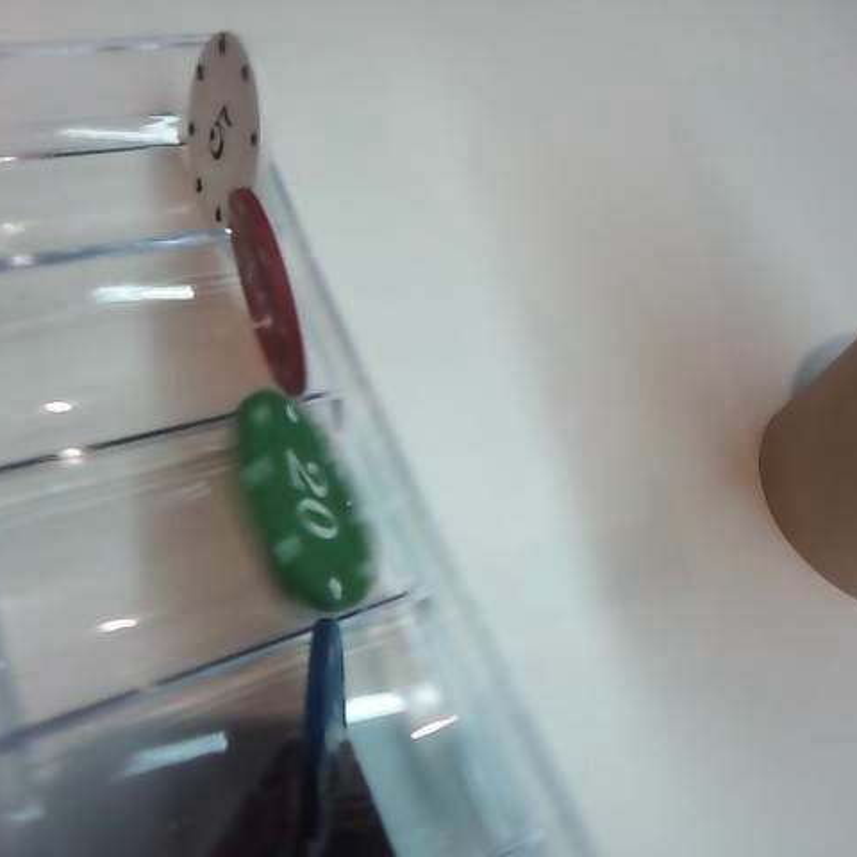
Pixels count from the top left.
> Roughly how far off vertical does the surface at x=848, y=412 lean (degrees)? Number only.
8
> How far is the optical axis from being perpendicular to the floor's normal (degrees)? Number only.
58
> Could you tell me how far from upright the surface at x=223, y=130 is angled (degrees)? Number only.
17
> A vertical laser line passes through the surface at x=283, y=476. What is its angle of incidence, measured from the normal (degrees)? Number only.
22
